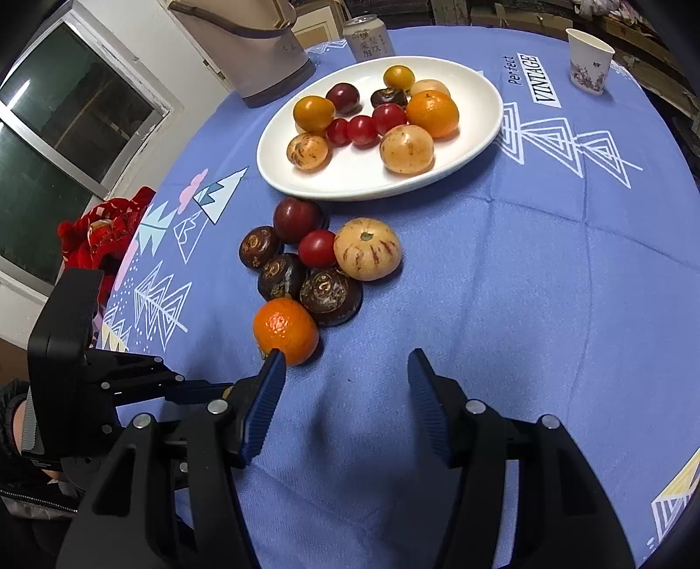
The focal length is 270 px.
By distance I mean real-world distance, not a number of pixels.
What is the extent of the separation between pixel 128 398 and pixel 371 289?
200 mm

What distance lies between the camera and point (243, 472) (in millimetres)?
171

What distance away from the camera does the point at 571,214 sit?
0.15 m

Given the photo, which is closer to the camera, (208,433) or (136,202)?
(208,433)

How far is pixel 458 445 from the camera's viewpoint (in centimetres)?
6.3

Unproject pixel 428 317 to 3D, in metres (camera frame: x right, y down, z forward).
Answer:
(0.053, 0.019, 0.168)

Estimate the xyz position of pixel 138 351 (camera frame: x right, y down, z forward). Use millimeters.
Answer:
(-285, 86, 281)

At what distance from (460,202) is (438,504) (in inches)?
8.39

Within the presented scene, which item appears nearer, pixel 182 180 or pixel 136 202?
pixel 182 180

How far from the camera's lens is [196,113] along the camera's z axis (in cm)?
103.4

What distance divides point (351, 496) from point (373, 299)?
140mm

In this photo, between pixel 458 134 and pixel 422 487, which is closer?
pixel 422 487

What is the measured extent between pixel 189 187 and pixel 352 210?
0.32 m

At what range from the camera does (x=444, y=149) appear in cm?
20.0

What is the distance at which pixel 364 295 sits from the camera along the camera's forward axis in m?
0.19

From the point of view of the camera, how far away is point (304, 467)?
15.8 cm

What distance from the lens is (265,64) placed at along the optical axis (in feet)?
1.06

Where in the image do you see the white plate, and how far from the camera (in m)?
(481, 110), 0.188 m
